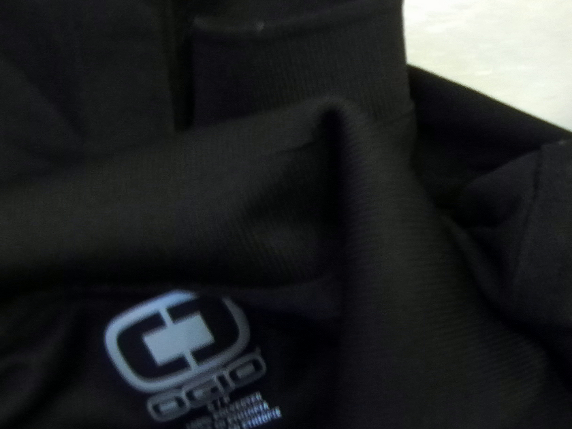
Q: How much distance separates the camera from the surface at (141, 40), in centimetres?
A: 19.4 cm
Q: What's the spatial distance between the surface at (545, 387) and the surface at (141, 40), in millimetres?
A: 131 mm
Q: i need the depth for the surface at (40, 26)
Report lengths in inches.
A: 7.6 in
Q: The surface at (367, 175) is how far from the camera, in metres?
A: 0.165 m
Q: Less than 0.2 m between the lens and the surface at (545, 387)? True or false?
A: True
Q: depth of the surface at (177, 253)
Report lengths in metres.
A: 0.173 m
